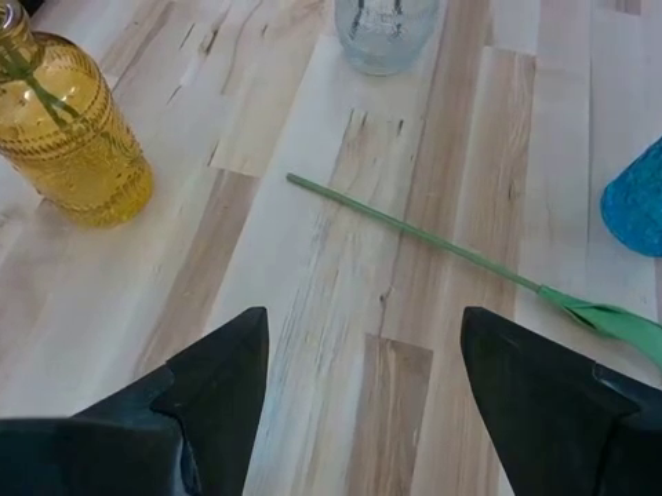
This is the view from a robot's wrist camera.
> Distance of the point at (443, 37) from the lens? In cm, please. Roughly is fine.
37 cm
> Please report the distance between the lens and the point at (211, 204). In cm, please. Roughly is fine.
29 cm
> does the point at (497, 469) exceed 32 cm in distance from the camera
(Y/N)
N
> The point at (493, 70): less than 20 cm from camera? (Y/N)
N
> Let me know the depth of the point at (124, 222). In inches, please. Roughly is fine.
11 in
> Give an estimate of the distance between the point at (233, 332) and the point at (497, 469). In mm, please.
206 mm
